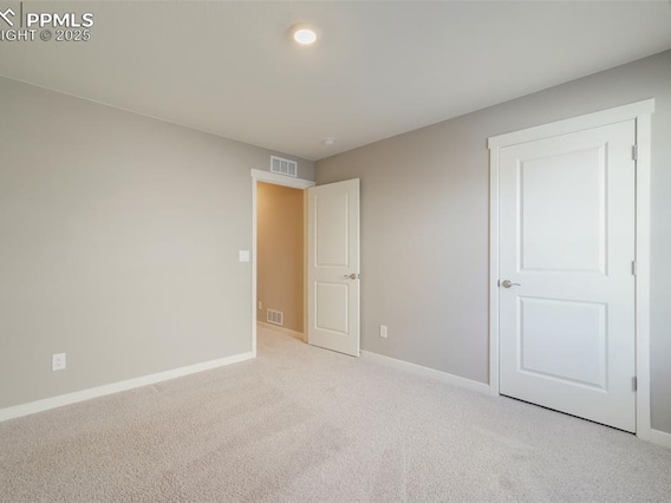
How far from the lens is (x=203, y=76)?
224 centimetres

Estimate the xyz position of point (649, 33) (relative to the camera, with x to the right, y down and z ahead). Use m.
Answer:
(1.83, -1.28, 1.92)

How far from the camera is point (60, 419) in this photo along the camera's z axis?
2.19 m

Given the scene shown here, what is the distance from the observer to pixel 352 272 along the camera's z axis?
3.82 m

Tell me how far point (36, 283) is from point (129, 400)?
1155mm

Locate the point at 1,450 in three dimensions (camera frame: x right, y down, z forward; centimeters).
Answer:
(-203, 121, 184)

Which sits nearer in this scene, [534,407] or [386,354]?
[534,407]

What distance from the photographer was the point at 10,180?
7.22 ft

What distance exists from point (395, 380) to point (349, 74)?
2684mm

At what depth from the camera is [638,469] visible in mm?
1841

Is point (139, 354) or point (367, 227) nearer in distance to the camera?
point (139, 354)

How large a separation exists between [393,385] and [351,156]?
8.66 feet

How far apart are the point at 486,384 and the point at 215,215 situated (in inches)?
122

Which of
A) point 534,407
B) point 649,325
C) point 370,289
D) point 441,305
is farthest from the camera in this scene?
point 370,289

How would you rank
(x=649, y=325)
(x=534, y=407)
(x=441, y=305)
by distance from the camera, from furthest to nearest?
(x=441, y=305) → (x=534, y=407) → (x=649, y=325)

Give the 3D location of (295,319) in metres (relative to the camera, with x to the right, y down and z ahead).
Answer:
(-0.59, 1.00, 4.60)

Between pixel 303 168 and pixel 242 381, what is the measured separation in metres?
2.72

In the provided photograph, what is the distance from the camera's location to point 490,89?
2503mm

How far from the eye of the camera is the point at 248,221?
11.9ft

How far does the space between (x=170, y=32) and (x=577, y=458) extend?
3458mm

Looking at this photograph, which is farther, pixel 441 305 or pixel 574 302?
pixel 441 305

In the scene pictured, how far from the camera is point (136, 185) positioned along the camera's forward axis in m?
2.80

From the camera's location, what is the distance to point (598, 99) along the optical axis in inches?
91.2
